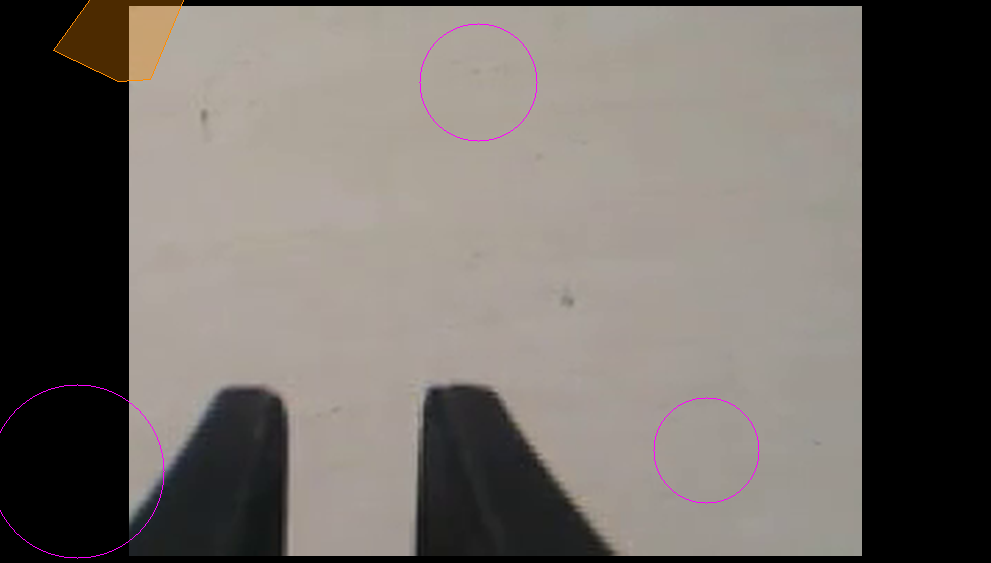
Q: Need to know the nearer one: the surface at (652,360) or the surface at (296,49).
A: The surface at (652,360).
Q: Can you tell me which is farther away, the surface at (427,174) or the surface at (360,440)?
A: The surface at (427,174).
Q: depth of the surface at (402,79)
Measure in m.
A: Roughly 0.534 m.
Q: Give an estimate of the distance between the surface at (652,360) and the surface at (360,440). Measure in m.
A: Roughly 0.086 m.
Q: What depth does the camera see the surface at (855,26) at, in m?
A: Roughly 0.537 m.
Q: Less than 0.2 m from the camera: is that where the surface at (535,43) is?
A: Nope.
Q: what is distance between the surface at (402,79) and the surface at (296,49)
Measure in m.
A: Roughly 0.057 m.
